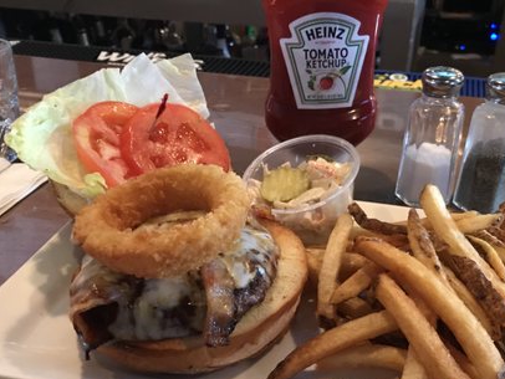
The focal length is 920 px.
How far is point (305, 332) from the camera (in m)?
0.517
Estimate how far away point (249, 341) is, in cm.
47.2
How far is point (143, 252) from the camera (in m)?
0.442
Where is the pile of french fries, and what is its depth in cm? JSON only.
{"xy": [444, 324], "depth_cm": 47.9}
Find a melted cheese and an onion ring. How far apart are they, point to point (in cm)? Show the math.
Melted cheese: at (176, 292), depth ~ 46.0 cm
Onion ring: at (171, 239), depth ~ 44.5 cm
Difference across the image ~ 2.7 cm
Depth difference = 46.0 - 44.5 = 1.5 cm
Distance = sqrt(difference across the image**2 + depth difference**2) = sqrt(2.7**2 + 1.5**2) = 3.1 cm
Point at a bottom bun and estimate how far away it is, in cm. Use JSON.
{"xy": [245, 331], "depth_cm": 46.8}
